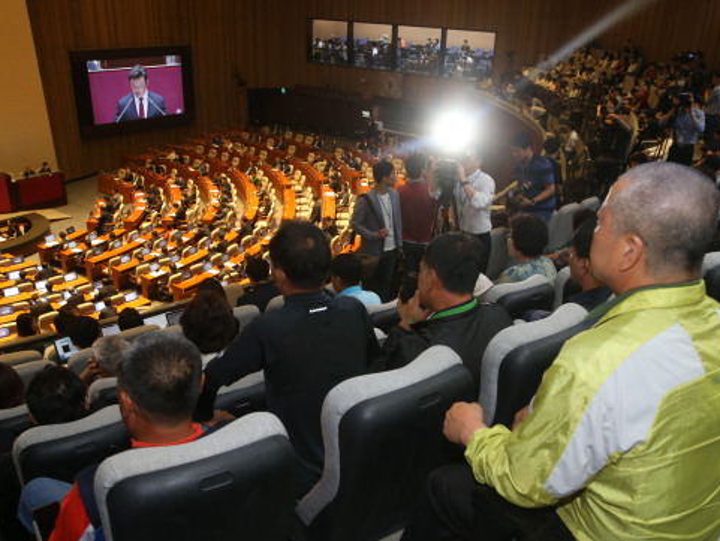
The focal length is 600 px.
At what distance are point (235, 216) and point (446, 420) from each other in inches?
411

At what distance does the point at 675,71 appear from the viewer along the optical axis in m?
12.7

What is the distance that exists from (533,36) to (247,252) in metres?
11.4

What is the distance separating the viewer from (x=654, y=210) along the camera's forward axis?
1136mm

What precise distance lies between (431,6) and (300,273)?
17477 mm

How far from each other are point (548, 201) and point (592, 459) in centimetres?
431

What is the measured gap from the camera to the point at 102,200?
13397 mm

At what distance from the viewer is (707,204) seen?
1123 mm

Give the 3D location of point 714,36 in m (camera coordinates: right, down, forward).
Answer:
(8.33, -5.48, 13.66)

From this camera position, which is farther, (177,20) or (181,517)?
(177,20)

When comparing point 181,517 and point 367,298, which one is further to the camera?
point 367,298

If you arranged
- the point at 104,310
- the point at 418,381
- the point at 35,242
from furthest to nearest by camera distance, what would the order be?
1. the point at 35,242
2. the point at 104,310
3. the point at 418,381

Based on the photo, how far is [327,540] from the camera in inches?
69.4

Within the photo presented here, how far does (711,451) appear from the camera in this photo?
1.12 m

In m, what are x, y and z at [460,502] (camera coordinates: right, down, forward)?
(0.25, 0.58, 1.48)

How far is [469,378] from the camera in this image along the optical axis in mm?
1656

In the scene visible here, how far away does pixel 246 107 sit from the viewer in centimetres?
2031

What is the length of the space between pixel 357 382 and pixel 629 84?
13.5 meters

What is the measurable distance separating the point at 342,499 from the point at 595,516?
2.44 feet

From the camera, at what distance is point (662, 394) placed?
3.48 feet

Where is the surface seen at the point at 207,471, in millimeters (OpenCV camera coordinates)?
(-332, 438, 1320)

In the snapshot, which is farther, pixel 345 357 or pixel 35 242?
pixel 35 242

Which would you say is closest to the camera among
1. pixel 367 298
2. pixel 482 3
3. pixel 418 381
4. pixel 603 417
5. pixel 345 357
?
pixel 603 417
